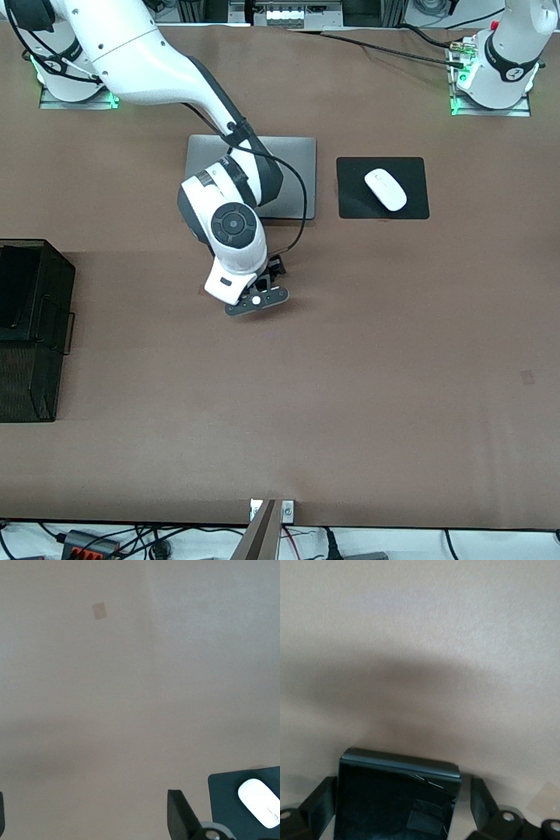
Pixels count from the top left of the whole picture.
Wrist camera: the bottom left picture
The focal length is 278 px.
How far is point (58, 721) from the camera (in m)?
0.560
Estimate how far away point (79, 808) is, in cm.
57.6
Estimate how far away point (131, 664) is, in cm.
54.3
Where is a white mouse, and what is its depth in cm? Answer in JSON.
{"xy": [263, 803], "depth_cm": 53.7}
